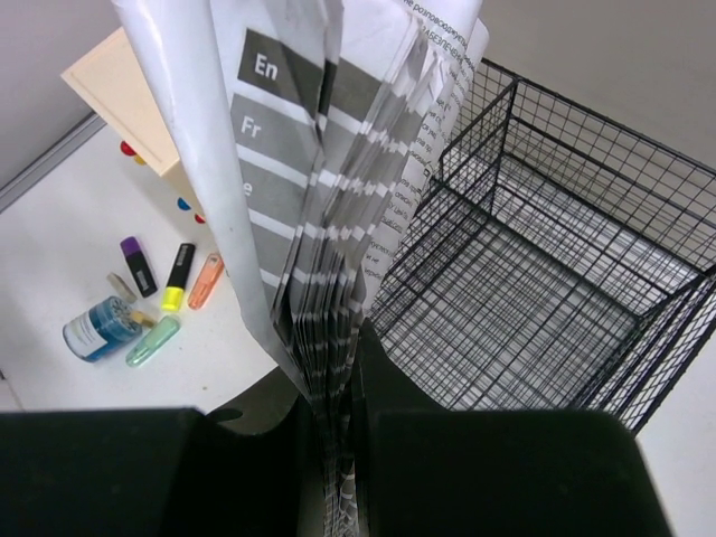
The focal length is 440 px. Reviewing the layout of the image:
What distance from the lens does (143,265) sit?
65.7 centimetres

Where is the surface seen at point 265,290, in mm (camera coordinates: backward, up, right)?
(-85, -4, -18)

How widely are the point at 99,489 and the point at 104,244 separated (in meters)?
0.78

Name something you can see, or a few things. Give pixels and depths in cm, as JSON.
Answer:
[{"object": "rack", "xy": [559, 269], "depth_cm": 55.2}, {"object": "purple-capped marker", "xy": [139, 265], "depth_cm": 65.6}]

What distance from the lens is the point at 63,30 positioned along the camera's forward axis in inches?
31.02

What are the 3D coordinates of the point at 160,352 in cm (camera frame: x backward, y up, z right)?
(-60.9, -11.3, -27.6)

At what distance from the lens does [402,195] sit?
9.3cm

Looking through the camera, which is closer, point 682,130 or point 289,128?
point 289,128

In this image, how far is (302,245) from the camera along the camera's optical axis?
0.270 feet

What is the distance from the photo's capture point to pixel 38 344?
650 millimetres

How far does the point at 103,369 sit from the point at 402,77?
672mm

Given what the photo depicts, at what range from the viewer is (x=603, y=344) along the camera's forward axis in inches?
20.11

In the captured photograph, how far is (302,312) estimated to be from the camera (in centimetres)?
8.8

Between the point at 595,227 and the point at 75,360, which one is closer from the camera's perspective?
the point at 595,227

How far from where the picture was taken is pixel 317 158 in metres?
0.08

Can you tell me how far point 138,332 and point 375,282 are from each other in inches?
23.73

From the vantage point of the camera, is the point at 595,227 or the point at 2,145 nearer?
the point at 595,227

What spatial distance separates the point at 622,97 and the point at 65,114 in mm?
970
